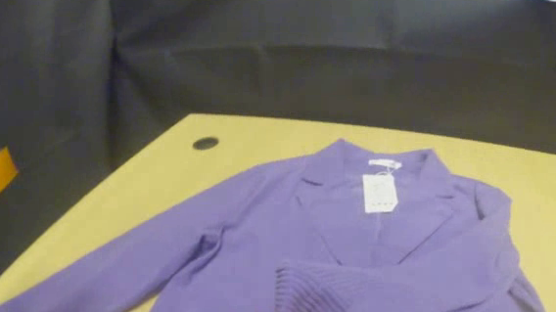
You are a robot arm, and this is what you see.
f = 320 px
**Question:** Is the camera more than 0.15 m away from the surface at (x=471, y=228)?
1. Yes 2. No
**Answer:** 1

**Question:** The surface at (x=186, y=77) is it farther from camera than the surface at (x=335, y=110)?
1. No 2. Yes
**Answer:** 2

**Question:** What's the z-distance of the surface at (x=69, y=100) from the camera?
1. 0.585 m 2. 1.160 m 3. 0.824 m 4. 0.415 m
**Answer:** 3

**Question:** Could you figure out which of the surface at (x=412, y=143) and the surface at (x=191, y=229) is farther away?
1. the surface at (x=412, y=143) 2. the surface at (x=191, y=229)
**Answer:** 1

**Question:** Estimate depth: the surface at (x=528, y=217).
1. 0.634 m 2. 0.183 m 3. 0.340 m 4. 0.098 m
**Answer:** 3

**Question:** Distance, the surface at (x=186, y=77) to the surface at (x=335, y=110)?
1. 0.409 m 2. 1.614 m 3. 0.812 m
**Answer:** 1

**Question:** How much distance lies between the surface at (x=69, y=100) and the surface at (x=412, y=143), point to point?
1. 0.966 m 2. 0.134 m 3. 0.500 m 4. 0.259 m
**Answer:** 1

